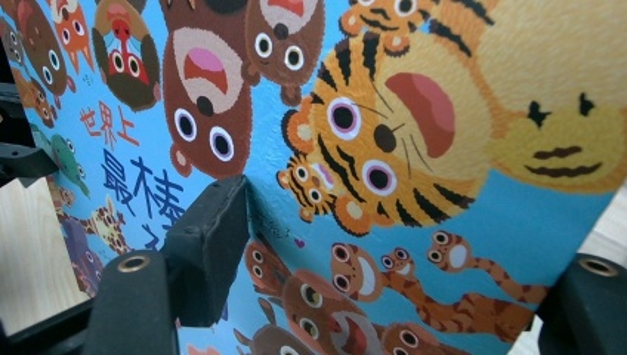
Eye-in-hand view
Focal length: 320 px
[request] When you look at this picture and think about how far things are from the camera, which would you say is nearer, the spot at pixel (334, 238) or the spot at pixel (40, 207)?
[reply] The spot at pixel (334, 238).
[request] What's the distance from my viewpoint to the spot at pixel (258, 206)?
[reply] Roughly 10 centimeters.
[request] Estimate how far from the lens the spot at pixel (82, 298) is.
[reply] Roughly 30 centimeters.
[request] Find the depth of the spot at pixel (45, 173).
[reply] Roughly 20 centimeters.
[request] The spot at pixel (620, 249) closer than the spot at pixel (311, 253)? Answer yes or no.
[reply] No.
